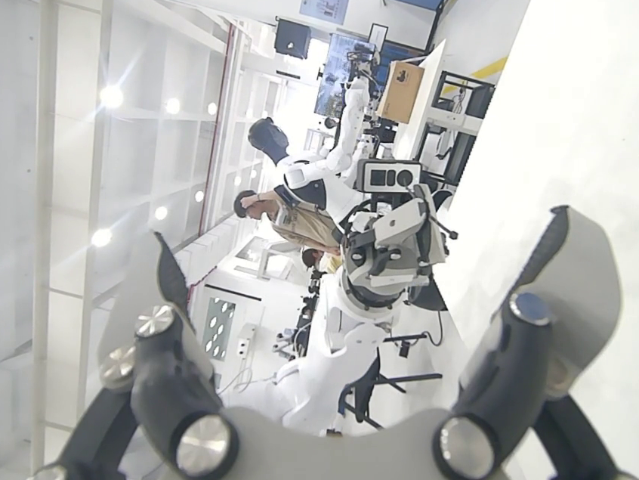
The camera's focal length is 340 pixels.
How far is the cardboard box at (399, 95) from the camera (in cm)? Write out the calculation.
Physical span ≈ 29.8 cm
Edge pixels: (393, 121), (408, 64)
Span in pixels = √((408 - 393)² + (121 - 64)²) = 59 px
Distance = focal length × physical span / span in pixels = 340 × 29.8 / 59 = 171.7 cm
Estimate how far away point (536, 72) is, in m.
0.445
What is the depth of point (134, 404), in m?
0.067
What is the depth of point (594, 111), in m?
0.319
